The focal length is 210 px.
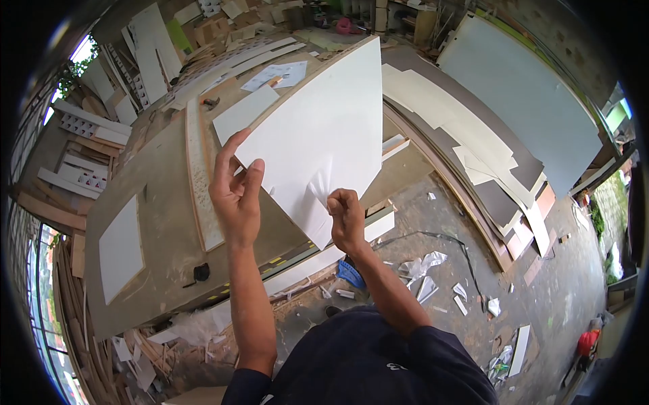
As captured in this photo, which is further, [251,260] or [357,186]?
[357,186]

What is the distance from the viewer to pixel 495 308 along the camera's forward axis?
42.40 inches

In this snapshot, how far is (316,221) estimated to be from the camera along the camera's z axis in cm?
51.3

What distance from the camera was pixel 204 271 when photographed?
2.148 feet

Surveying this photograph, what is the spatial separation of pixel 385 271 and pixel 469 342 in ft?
4.479

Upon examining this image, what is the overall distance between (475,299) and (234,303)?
1573mm

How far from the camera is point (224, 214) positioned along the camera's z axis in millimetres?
240

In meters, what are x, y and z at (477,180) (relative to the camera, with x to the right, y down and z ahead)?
(1.254, -0.283, 1.387)

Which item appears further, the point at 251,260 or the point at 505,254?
the point at 505,254

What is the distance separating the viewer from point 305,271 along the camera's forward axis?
4.390 ft

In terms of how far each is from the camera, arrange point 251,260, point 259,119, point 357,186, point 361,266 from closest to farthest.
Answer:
point 259,119
point 251,260
point 361,266
point 357,186

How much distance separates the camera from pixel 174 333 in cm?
111.9

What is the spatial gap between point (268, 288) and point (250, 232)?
1192 millimetres

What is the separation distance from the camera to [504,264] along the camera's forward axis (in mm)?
1162

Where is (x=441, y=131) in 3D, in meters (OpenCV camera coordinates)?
(1.036, -0.747, 1.572)

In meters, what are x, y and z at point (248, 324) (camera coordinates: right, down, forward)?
(-0.129, 0.184, 0.296)

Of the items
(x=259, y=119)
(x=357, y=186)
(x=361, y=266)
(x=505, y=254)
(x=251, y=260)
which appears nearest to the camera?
(x=259, y=119)

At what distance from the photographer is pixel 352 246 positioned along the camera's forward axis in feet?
1.259

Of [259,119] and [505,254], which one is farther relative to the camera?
[505,254]

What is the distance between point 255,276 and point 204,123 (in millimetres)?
1051

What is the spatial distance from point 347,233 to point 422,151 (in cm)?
151.6

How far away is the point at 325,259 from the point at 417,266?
62.2cm

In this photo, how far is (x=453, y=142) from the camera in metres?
1.515
